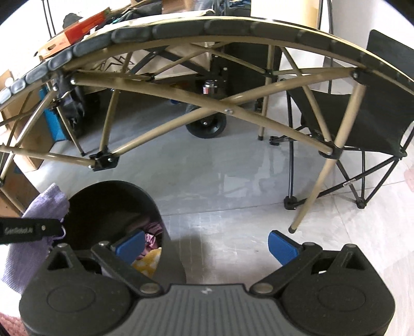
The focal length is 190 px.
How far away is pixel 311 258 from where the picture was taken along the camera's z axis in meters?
0.072

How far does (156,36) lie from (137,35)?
13 millimetres

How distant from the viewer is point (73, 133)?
2.211 ft

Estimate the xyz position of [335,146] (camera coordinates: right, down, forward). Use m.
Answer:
(0.219, -0.069, 0.273)

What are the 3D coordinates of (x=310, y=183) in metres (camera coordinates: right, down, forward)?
(0.371, -0.010, 0.630)

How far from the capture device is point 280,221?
544mm

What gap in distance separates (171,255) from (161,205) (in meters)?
0.341

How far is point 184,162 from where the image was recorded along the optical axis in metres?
0.707

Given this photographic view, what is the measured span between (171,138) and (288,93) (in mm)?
505

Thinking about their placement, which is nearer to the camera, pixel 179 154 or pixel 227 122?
pixel 179 154

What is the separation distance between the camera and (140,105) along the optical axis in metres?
1.027

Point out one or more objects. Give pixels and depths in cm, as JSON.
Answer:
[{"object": "black folding chair", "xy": [362, 113], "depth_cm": 43.4}, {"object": "bin", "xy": [103, 196], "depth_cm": 31.9}]

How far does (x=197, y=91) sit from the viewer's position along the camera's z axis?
1.074 m

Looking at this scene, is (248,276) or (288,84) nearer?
(288,84)

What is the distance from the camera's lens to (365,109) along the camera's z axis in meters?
0.445

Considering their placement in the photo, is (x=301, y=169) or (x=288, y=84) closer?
(x=288, y=84)

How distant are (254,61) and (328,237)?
68.1cm

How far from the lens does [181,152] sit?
743 mm
